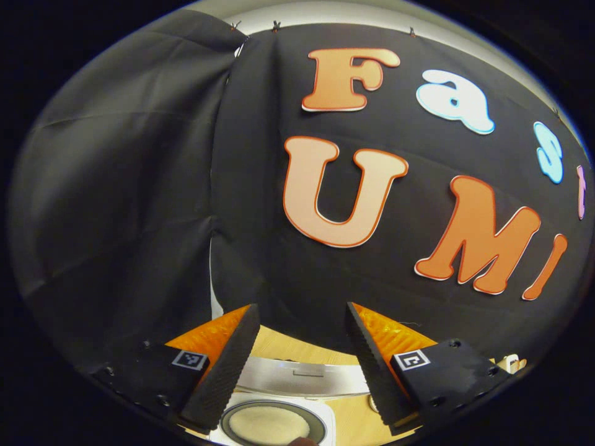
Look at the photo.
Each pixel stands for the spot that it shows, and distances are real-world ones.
How far is the spot at pixel (429, 102) away from the spot at pixel (202, 109)?
68.2 cm
What distance separates the spot at pixel (266, 347) from the camera?
51.6 cm
How much distance separates the camera from the spot at pixel (383, 249)?
46.5 cm
How far off is the spot at pixel (208, 110) from whoever took this picture?
52.9 cm
Can you see whether the spot at pixel (429, 102) or the spot at pixel (202, 109) is farther from the camera?
the spot at pixel (202, 109)
